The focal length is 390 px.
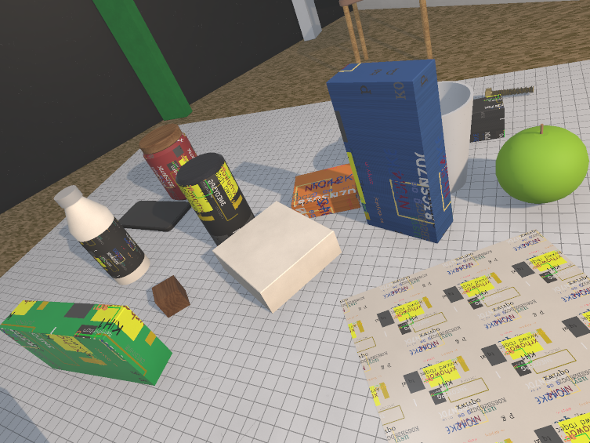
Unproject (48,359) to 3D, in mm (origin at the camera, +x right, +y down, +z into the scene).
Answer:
(-291, 162, 456)

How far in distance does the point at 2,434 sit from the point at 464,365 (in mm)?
488

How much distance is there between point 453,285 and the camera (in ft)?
1.24

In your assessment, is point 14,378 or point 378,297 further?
point 14,378

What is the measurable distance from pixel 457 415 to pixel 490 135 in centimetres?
37.5

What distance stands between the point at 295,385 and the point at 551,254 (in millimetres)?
268

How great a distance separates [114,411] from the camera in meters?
0.40

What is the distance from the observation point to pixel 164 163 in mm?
639

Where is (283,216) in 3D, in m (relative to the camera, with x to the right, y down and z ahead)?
(-0.015, -0.006, 0.493)

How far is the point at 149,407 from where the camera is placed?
0.39m

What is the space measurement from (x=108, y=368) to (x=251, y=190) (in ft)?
1.09

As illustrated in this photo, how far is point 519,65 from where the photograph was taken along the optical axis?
1877mm

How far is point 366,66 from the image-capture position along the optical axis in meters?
0.37

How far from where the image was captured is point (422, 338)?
34.9 centimetres

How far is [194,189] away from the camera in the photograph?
1.534 ft

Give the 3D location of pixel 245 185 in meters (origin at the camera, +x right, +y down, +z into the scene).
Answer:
(-0.083, -0.061, 0.659)

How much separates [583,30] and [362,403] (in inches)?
92.42

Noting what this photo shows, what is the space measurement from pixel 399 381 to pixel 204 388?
189 millimetres

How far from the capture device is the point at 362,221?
1.616 ft
